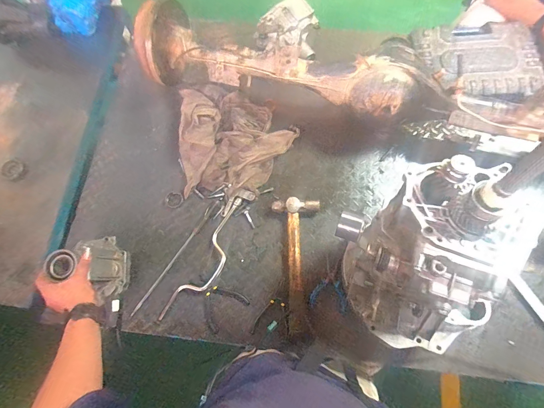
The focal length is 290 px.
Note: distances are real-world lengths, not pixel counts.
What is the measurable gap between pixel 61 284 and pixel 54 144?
47.4cm

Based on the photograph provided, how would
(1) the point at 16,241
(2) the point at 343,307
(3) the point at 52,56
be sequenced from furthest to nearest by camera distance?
(3) the point at 52,56 > (1) the point at 16,241 > (2) the point at 343,307

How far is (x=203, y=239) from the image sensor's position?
81.0 centimetres

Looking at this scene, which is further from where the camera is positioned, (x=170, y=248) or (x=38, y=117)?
(x=38, y=117)

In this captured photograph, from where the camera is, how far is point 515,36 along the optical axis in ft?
2.80

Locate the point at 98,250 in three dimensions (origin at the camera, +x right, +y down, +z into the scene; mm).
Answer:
(-422, 112, 703)

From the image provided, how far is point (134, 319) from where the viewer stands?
732mm

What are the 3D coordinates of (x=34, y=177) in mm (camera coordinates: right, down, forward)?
(-695, -77, 843)

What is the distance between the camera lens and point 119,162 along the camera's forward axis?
2.828ft

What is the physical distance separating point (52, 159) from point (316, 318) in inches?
34.41

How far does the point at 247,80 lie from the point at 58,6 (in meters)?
0.57

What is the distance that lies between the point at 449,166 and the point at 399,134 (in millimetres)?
489

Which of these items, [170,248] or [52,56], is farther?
[52,56]

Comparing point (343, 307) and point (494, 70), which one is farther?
point (494, 70)

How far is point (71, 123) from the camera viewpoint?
2.893 feet

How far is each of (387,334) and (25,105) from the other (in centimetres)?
119.9

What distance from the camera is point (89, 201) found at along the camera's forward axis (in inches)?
32.26

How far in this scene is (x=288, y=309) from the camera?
2.445ft

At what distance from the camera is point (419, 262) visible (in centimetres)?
43.5

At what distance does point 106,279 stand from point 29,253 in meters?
0.29

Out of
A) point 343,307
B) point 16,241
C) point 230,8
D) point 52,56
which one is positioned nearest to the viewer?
point 343,307

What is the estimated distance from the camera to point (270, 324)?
29.12 inches

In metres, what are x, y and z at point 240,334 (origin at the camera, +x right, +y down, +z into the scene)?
(-0.081, 0.335, 0.738)
